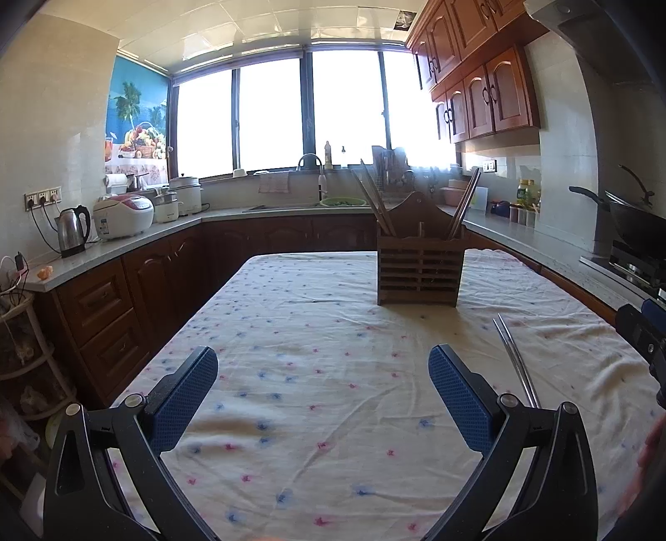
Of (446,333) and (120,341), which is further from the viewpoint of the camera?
(120,341)

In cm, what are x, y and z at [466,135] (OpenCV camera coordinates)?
(90.9, -85.9, 123.8)

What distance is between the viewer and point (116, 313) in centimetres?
78.1

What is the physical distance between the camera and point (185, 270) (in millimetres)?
1320

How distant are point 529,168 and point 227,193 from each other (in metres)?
2.161

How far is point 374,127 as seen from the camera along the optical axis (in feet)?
6.129

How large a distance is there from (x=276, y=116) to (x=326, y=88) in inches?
19.93

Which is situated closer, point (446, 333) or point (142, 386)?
point (142, 386)

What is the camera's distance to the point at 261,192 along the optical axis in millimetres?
1921

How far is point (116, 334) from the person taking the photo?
30.13 inches

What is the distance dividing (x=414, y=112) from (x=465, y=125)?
729mm

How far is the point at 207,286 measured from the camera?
1.586 metres

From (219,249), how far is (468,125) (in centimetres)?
175.1

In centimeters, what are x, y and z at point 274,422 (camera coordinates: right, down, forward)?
(-4.1, 13.4, 20.1)

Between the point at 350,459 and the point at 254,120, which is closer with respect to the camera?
the point at 350,459

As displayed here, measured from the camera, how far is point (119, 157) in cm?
130.9

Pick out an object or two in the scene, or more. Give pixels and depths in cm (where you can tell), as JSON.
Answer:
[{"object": "kettle", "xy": [73, 231]}, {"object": "chopsticks", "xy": [516, 362], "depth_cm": 23.5}, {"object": "holder", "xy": [419, 266], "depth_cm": 38.5}]

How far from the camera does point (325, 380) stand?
0.254 metres
